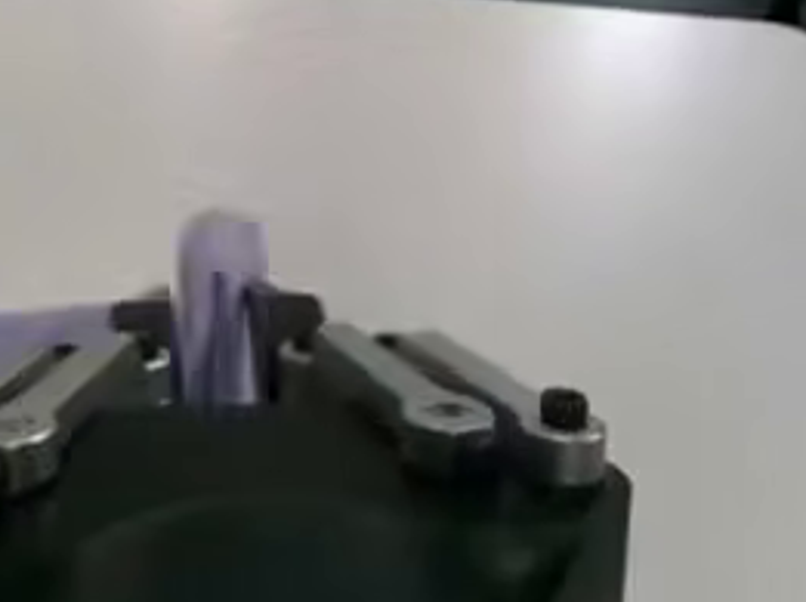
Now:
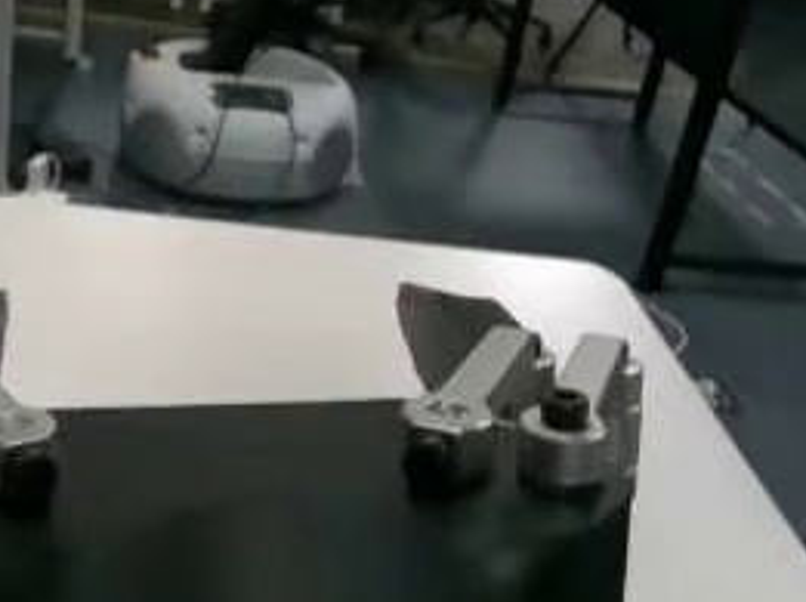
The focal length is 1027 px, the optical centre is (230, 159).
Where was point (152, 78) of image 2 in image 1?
out of view
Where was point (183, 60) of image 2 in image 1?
out of view
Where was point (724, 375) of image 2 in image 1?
out of view
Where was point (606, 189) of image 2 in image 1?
out of view
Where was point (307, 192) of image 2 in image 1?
hidden
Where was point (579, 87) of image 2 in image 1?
out of view
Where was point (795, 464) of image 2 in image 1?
out of view
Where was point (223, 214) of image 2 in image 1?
hidden
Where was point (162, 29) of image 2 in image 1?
out of view
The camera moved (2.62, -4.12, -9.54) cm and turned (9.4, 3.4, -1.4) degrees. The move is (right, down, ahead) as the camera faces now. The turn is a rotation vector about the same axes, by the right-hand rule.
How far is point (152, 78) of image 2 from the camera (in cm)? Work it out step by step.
Match in image 1: out of view, so can't triangulate
Depth ~ 235.6 cm
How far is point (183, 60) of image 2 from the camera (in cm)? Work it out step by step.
Match in image 1: out of view, so can't triangulate
Depth ~ 249.8 cm
